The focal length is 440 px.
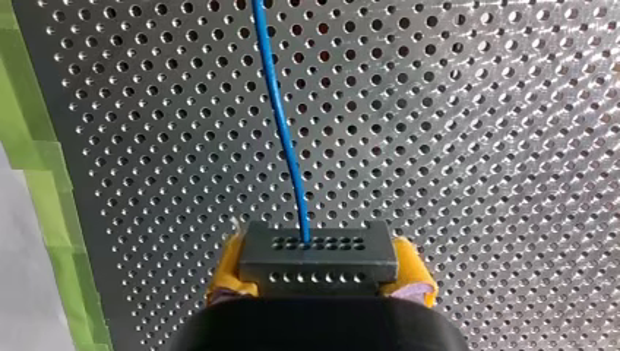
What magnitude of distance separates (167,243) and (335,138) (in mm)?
193

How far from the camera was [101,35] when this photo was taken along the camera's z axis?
1.119 ft

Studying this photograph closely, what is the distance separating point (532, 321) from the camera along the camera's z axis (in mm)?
444

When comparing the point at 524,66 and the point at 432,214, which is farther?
the point at 432,214

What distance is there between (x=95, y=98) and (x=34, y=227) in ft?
0.51

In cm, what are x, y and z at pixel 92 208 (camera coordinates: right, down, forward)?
(-20.3, 1.9, 41.0)

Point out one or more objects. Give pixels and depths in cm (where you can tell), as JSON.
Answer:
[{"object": "blue cable", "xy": [281, 125]}, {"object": "connector", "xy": [318, 256]}, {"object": "desk", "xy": [475, 146], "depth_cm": 37.1}]

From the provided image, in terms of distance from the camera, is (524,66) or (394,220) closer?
(524,66)

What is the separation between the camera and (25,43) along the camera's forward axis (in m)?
0.35

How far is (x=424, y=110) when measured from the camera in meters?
0.35

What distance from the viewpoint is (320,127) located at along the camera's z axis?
36.5cm

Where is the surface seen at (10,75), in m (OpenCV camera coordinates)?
(-0.244, -0.091, 0.358)

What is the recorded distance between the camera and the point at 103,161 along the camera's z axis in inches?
15.43

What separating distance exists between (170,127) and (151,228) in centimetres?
10.6

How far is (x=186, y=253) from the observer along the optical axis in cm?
43.0

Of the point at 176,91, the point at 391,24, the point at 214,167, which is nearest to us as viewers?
the point at 391,24

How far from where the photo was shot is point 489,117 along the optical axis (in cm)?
35.5

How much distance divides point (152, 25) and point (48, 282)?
290 mm
